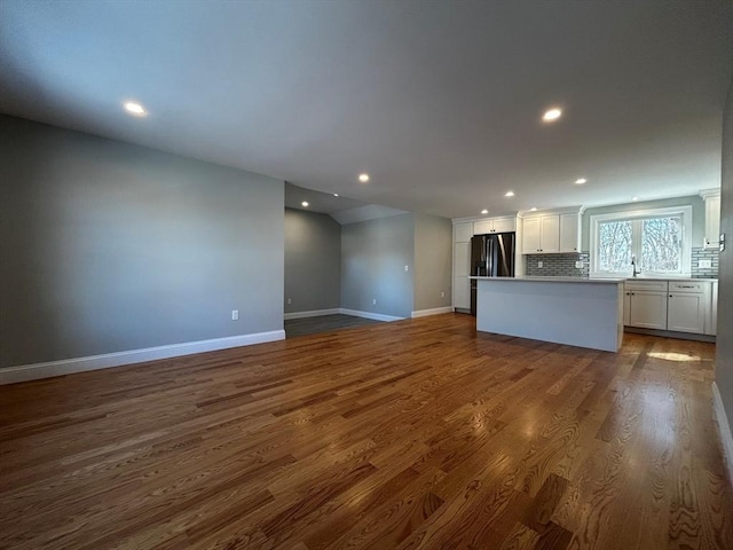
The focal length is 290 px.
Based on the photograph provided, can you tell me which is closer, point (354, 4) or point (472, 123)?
point (354, 4)

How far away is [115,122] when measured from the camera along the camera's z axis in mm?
2672

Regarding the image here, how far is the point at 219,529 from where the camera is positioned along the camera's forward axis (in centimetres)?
115

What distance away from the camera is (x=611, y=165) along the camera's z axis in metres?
3.49

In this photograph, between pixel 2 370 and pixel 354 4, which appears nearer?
pixel 354 4

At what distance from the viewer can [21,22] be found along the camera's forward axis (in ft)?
5.19

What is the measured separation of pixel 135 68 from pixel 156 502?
8.42 feet

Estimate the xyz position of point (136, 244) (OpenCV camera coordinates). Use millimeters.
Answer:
(-2574, -340, 3223)

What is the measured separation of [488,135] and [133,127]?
3.44 meters

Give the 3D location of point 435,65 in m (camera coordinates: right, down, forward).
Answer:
(0.45, -1.35, 1.85)

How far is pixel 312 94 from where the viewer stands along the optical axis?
218 centimetres

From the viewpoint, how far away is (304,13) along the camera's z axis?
58.7 inches

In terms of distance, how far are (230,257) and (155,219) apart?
0.92 metres

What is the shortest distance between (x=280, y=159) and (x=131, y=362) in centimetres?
286

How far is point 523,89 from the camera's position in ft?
6.85

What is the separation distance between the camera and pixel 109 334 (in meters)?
3.09

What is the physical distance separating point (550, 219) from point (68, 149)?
751 cm

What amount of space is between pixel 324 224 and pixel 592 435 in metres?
6.64

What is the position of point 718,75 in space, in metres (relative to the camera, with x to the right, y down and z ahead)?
(2.33, -1.32, 1.90)

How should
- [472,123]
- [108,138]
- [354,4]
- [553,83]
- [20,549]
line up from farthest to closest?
[108,138] > [472,123] > [553,83] > [354,4] > [20,549]

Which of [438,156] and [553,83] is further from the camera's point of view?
[438,156]

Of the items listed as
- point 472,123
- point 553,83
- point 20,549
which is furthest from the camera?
point 472,123

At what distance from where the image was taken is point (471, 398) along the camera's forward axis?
93.0 inches
